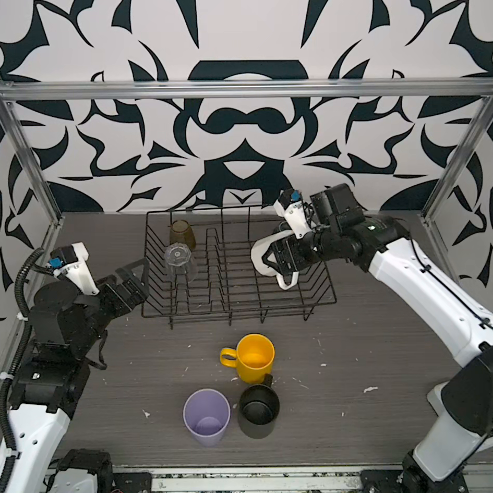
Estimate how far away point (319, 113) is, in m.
1.025
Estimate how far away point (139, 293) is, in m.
0.643
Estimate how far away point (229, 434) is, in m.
0.822
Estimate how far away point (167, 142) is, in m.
1.093
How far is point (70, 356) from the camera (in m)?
0.548
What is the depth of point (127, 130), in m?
1.058
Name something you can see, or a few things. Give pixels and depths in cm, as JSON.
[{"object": "black mug", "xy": [259, 406], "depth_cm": 85.4}, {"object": "lavender plastic cup", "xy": [207, 411], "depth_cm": 73.5}, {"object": "amber textured glass cup", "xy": [181, 232], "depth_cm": 105.8}, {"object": "clear glass cup", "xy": [179, 256], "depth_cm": 98.5}, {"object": "yellow mug", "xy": [253, 357], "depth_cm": 91.8}]
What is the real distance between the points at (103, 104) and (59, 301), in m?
0.658
